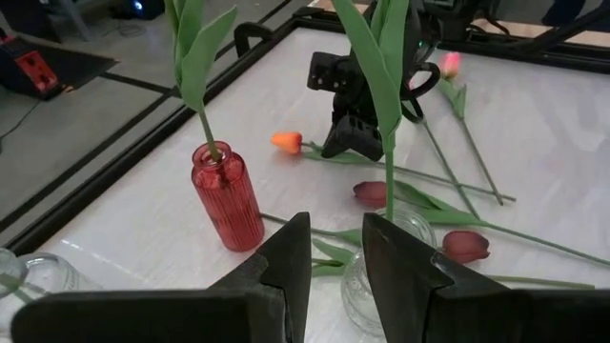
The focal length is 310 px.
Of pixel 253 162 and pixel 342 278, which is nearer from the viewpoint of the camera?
pixel 342 278

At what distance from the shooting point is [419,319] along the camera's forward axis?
0.06 meters

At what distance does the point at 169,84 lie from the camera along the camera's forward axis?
2.21 m

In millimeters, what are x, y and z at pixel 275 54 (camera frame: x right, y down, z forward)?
(-70, -260, 670)

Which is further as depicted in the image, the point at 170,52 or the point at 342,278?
the point at 170,52

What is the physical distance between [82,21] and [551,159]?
139.24 inches

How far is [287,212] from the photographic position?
0.39 meters

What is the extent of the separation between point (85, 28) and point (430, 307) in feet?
11.91

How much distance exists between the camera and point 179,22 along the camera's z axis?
0.17 m

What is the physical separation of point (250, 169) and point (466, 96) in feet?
1.27

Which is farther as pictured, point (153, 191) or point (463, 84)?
point (463, 84)

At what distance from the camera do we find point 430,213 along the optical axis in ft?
1.19

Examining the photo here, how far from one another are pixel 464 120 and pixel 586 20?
0.28 metres

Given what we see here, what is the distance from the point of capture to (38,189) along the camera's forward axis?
1601 millimetres

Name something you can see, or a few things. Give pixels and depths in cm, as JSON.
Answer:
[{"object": "red vase", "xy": [227, 194], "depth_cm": 28.8}]

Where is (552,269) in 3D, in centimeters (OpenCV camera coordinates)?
(25.7, 10.0, 32.2)

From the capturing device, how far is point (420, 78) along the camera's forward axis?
22.48 inches

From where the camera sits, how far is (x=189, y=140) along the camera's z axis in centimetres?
49.5
